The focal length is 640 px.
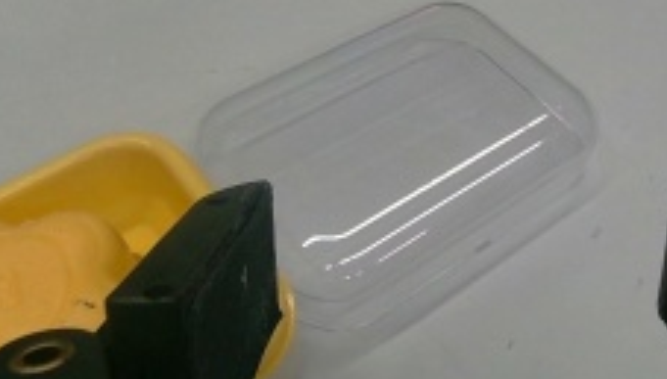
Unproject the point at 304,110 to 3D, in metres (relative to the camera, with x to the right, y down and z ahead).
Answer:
(-0.011, -0.031, 0.255)

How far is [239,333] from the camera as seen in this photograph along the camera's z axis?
0.083 meters

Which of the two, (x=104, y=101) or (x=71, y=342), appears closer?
(x=71, y=342)

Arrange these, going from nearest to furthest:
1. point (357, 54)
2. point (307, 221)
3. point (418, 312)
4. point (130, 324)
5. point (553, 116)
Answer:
1. point (130, 324)
2. point (418, 312)
3. point (307, 221)
4. point (553, 116)
5. point (357, 54)

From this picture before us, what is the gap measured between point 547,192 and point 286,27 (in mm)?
136

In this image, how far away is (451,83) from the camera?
26.1cm

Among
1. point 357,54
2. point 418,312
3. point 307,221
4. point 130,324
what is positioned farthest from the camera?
point 357,54

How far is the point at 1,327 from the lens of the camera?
156 mm

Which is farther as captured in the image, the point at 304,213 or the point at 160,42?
the point at 160,42

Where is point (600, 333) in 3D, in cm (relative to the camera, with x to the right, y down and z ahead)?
(8.5, 4.6, 19.3)

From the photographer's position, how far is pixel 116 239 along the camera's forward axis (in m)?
0.177

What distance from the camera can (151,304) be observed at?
0.069 m

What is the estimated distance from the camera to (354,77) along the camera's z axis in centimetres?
26.5

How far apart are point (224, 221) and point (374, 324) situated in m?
0.122

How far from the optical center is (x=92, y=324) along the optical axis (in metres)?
0.154

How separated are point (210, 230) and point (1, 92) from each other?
0.721 feet

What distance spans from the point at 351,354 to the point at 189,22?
0.562 feet

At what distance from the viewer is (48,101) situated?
0.865 feet

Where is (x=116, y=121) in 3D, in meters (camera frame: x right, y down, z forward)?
(-0.083, -0.026, 0.256)

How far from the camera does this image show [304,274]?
21.2 centimetres

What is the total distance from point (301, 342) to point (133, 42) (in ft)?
0.519

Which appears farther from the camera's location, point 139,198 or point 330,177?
point 330,177

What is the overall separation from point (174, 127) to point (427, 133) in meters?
0.097
